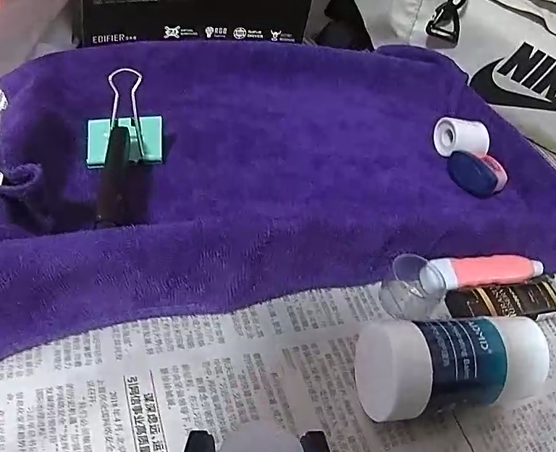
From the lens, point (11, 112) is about 8 in away.
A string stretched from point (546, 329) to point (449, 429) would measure 4 in.
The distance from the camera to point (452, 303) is 8 in.
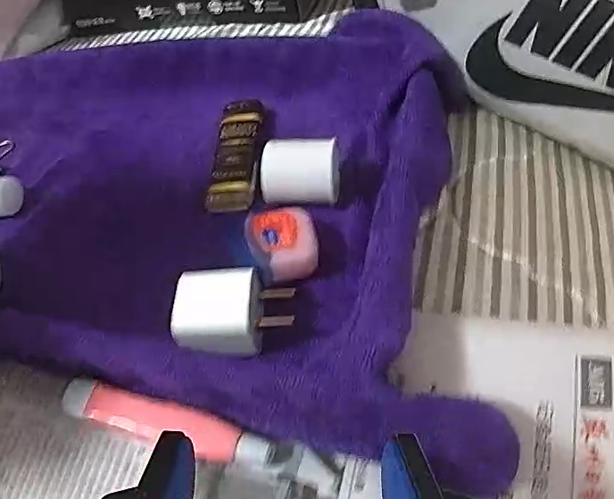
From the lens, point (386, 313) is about 7 in away.
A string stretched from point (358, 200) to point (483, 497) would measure 6 in.
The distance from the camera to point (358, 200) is 10 in.
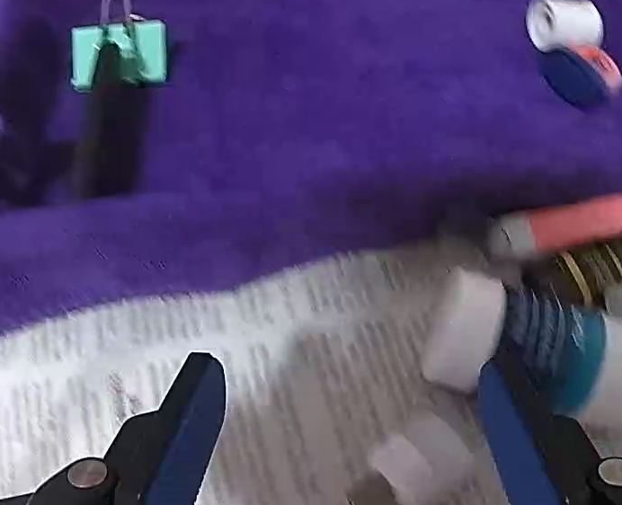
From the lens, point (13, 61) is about 8 in away.
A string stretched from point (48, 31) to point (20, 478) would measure 8 in.
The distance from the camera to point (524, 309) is 6 in.
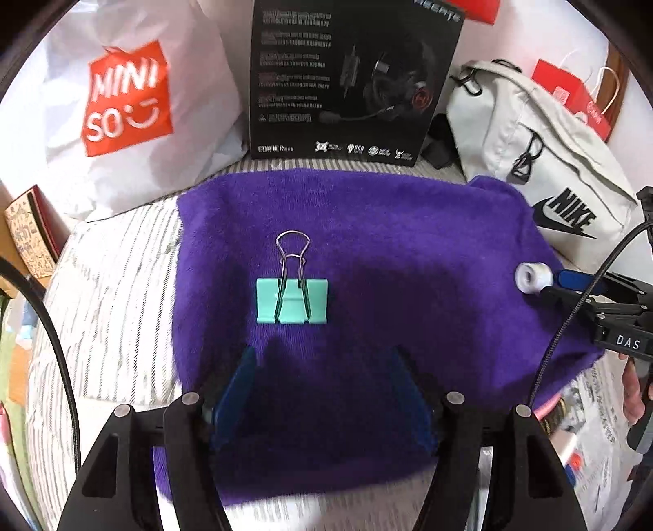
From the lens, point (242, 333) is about 6 in away.
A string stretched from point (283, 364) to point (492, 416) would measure 4 in.
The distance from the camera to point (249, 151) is 10 in.
